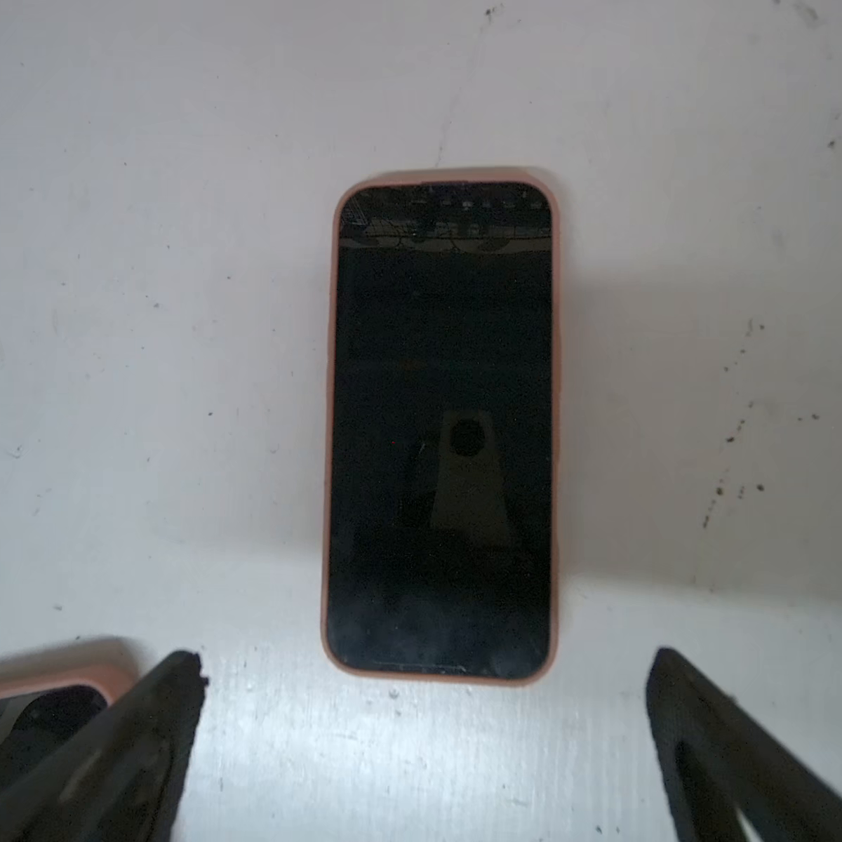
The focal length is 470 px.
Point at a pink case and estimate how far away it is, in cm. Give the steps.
Position in the image: (438, 676)
Endpoints: (327, 422), (558, 428)
Span in the image = √((558 - 327)² + (428 - 422)²) = 231 px
Actual span ≈ 7.3 cm
Distance from the camera = focal length · actual span / span in the image = 470 · 7.3 / 231 = 14.9 cm
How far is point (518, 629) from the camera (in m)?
0.144
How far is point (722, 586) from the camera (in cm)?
14.9
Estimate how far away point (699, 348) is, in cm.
15.5
